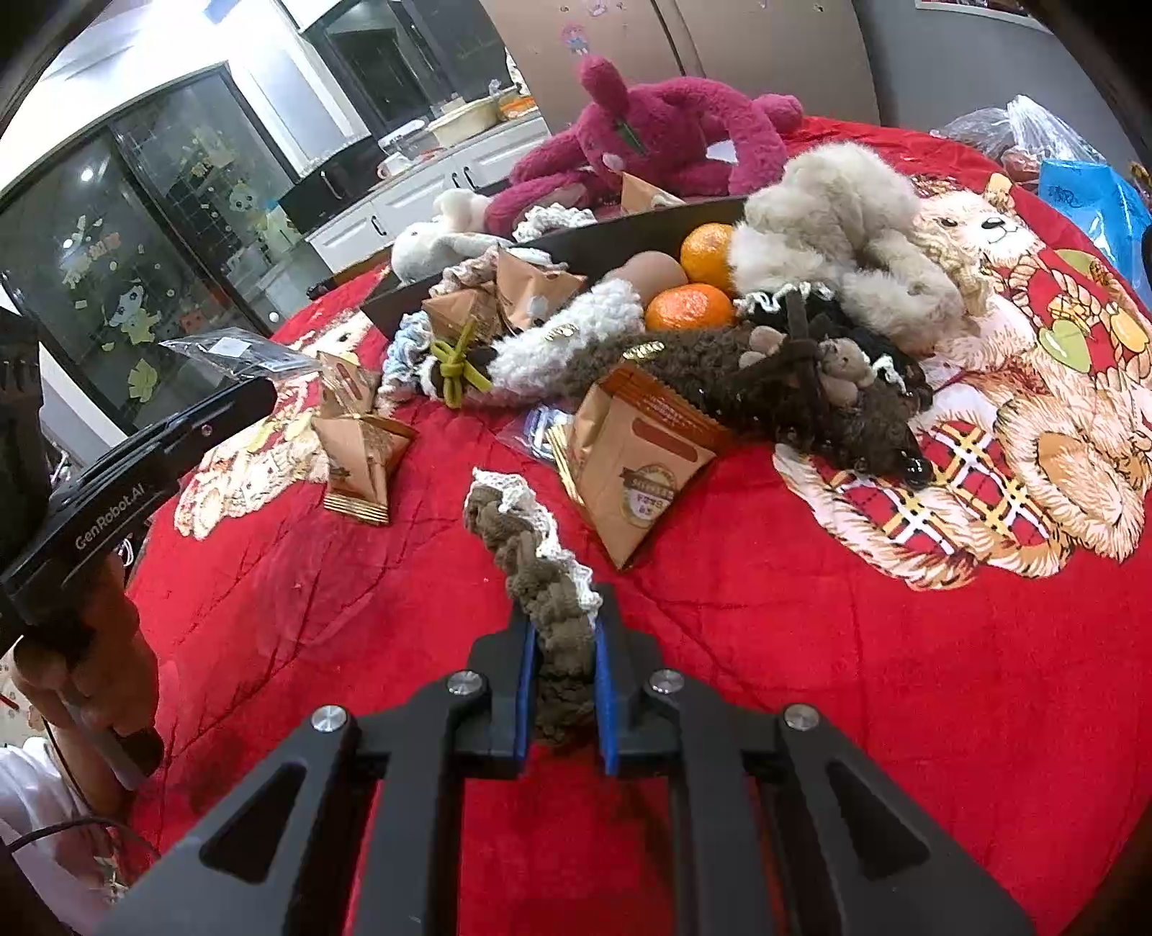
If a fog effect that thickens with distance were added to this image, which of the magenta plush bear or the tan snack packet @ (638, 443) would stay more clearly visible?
the tan snack packet
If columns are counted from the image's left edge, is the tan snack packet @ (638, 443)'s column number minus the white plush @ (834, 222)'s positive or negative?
negative
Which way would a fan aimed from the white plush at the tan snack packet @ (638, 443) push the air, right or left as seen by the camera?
left
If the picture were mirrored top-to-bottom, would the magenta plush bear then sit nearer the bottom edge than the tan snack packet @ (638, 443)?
yes
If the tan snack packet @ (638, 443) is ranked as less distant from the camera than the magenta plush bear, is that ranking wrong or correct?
correct
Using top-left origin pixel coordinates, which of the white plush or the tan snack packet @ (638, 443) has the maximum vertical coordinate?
the tan snack packet
